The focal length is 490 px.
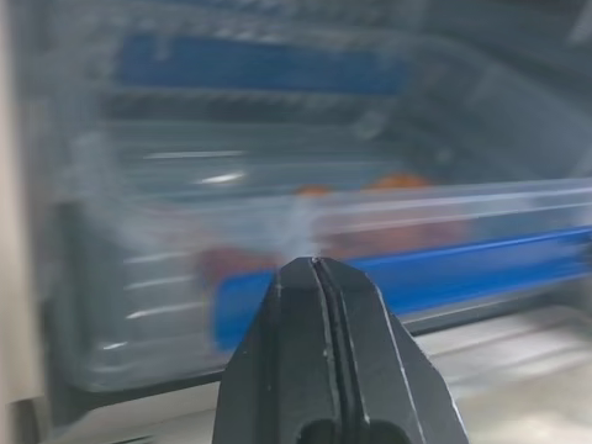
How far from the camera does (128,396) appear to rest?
5.80 inches

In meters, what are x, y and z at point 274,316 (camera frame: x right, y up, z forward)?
(-0.003, -0.014, 0.073)

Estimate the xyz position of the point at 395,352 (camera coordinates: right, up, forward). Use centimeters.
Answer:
(1.4, -1.8, 6.8)

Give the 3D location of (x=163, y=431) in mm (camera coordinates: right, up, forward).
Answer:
(-43, -68, 153)

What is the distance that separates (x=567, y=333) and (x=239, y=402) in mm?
228

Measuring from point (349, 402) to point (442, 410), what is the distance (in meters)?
0.01

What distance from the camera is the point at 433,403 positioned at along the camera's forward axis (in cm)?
6.2

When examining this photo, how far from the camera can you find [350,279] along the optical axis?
0.08 meters

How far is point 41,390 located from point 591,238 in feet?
0.72

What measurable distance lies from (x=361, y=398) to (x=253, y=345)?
19 mm

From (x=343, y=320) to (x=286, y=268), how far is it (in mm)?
20

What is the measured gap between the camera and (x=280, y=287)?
0.08m

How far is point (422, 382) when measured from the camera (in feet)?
0.21

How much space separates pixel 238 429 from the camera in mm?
59

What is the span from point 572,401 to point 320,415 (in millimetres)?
203

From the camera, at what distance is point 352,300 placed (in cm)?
7.6

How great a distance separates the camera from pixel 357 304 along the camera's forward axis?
0.07 metres

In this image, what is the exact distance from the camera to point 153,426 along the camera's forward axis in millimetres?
154
